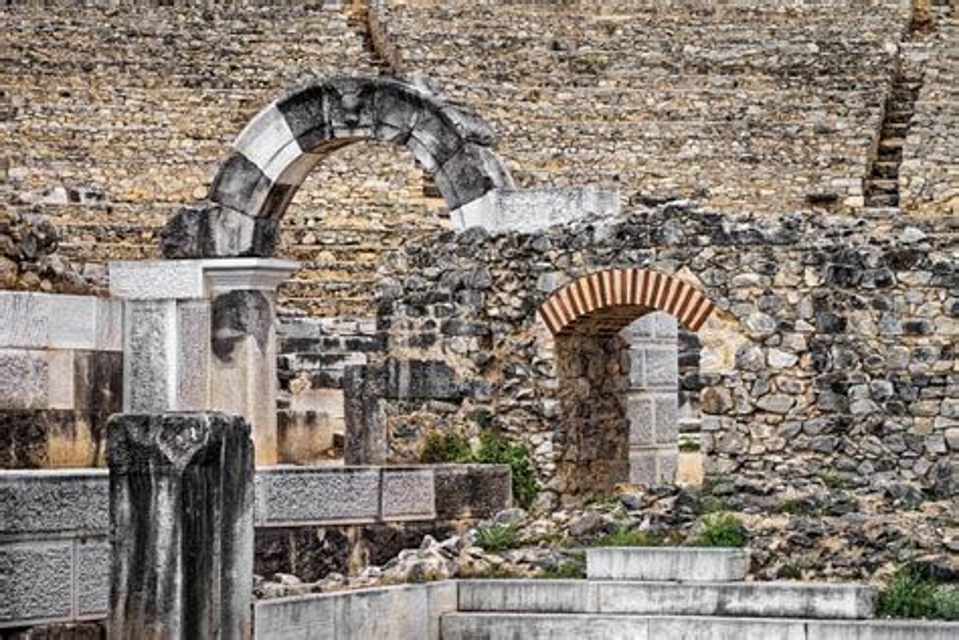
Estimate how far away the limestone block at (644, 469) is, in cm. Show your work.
Edges: (644, 451), (644, 486)
Actual span ≈ 26.2 cm
Apparent span = 486 - 451 = 35 px
Focal length ≈ 3080 px
Distance from the camera = focal length * actual span / apparent span = 3080 * 26.2 / 35 = 2305.6 cm
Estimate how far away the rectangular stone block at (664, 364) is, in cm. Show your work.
Edges: (662, 344), (662, 387)
Actual span ≈ 32.4 cm
Apparent span = 387 - 344 = 43 px
Distance from the camera = focal length * actual span / apparent span = 3080 * 32.4 / 43 = 2320.7 cm
